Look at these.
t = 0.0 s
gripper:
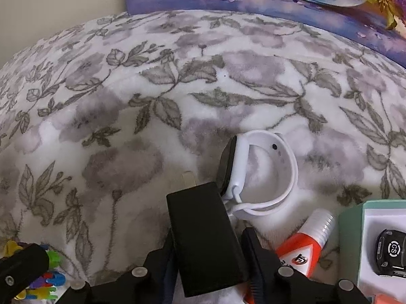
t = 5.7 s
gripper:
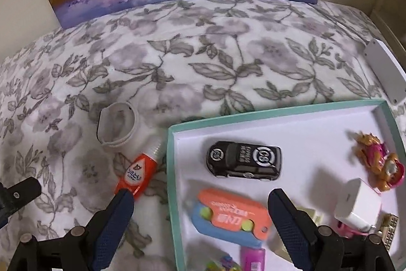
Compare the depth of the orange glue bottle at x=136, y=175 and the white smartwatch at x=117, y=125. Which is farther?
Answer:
white smartwatch
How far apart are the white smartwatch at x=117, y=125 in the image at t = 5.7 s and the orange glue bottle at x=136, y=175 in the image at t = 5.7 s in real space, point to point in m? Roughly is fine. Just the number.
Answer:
0.08
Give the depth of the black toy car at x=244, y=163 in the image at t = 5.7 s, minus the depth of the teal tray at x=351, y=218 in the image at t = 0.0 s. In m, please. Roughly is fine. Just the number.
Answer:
0.06
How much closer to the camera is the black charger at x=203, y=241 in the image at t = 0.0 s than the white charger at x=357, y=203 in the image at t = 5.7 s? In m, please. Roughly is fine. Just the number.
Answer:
0.04
